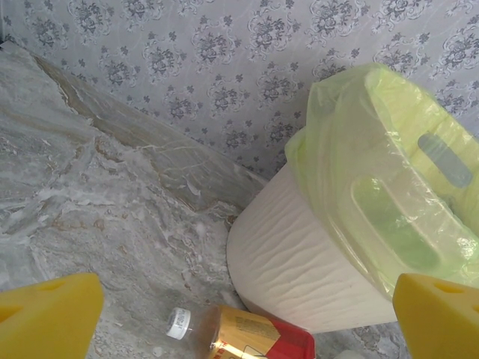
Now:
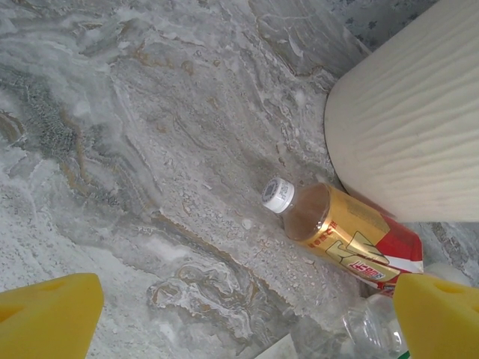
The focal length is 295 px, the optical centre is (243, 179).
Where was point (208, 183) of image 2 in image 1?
[119, 321]
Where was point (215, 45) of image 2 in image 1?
[123, 202]
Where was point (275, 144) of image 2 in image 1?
[180, 273]
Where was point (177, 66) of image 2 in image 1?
[90, 225]
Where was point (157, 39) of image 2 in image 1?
[73, 207]
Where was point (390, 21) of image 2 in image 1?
[267, 156]
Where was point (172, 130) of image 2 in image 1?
hidden
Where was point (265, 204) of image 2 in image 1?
[167, 333]
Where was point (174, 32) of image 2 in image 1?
[88, 199]
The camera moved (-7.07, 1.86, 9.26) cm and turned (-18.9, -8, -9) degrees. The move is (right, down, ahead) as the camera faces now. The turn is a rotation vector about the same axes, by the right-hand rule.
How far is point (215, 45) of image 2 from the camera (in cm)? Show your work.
In image 1: (123, 202)
Lens distortion: small
With the camera's turn undone = (123, 202) rotated by (18.9, 8, 9) degrees = (171, 88)
Parallax in x = 171 - 215 = -44 px
Pixels from centre = 171 - 243 = -72 px
Depth = (focal length * move right - pixels from centre * move ahead) / parallax = (295 * (-7.07) - (-72) * 9.26) / (-44) = (-2085.65 - (-666.72)) / (-44) = -1418.93 / (-44) = 32.2 cm
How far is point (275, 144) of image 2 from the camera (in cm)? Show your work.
In image 1: (180, 273)
Lens distortion: small
With the camera's turn undone = (180, 273) rotated by (18.9, 8, 9) degrees = (218, 165)
Parallax in x = 218 - 275 = -57 px
Pixels from centre = 218 - 243 = -25 px
Depth = (focal length * move right - pixels from centre * move ahead) / parallax = (295 * (-7.07) - (-25) * 9.26) / (-57) = (-2085.65 - (-231.5)) / (-57) = -1854.15 / (-57) = 32.5 cm
